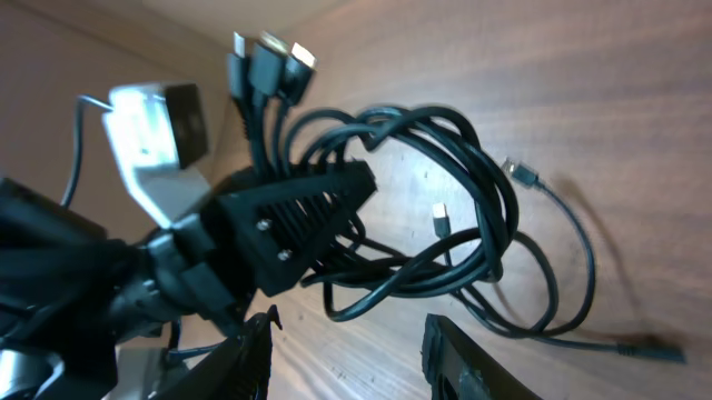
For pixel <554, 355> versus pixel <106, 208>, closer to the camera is pixel <554, 355>.
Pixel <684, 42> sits 288 mm from the camera.
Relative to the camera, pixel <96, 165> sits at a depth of 783 mm.
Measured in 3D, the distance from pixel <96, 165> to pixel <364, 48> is 637 mm.
